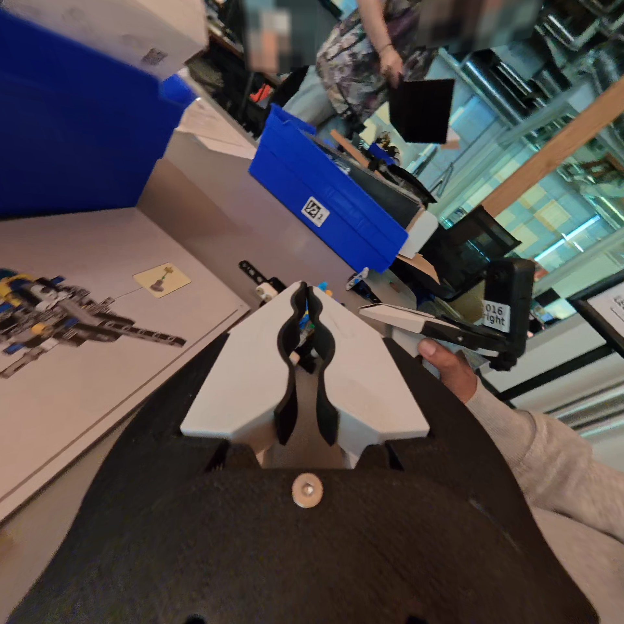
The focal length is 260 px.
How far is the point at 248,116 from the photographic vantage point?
7.238ft

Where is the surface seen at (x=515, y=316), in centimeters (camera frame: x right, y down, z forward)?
(21.5, 0.5, 27.9)

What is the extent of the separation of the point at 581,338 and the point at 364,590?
327.0cm

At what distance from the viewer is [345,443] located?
7.5cm

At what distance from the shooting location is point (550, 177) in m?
4.735

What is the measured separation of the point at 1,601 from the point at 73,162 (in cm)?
19.5

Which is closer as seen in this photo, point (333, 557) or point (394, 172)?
point (333, 557)

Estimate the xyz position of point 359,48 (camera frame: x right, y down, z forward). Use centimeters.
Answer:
(22.8, -129.1, 128.3)

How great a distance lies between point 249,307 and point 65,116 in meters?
0.154

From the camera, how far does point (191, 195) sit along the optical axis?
0.289 meters

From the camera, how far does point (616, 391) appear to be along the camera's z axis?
6.823 ft

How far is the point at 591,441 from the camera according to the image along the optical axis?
2.045 metres

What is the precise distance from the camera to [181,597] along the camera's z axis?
0.038 metres

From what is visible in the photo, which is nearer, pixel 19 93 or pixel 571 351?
pixel 19 93

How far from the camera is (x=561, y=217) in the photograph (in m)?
4.699

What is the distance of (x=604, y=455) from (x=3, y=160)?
3120 millimetres

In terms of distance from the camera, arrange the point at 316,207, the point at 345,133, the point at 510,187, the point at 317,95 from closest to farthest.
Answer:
the point at 316,207 < the point at 317,95 < the point at 345,133 < the point at 510,187

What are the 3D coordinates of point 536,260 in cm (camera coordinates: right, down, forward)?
(375.6, -86.2, 441.3)

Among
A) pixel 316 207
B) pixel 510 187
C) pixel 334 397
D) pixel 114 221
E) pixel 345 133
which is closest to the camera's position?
pixel 334 397

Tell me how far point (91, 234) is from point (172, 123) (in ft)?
0.306

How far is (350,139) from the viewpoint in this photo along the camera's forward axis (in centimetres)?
171.1

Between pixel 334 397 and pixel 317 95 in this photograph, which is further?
pixel 317 95

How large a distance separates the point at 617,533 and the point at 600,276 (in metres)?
4.339
